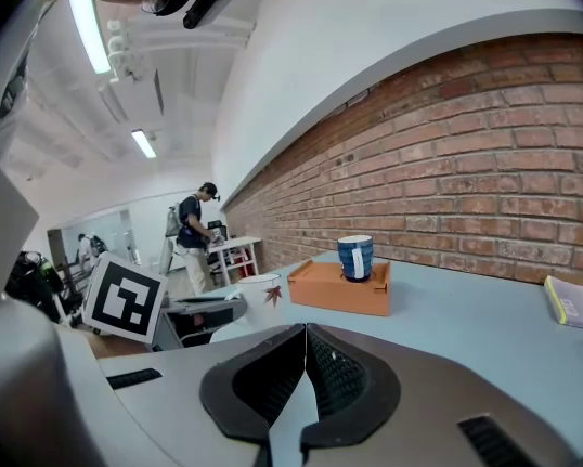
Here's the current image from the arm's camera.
How much is the distance from the spot at (366, 267) to the blue cup seen at (357, 257) in cm? Roughly is fine. 4 cm
How much is the distance from the spot at (244, 322) to the orange box seen at (340, 292) in cm? Roughly is fine. 20 cm
How much is the distance from the spot at (294, 148) to the spot at (370, 300) in cm? Roughly is fine. 99 cm
How much is the distance from the spot at (398, 240) to the spot at (233, 303) in cm? Roughly is fine. 58 cm
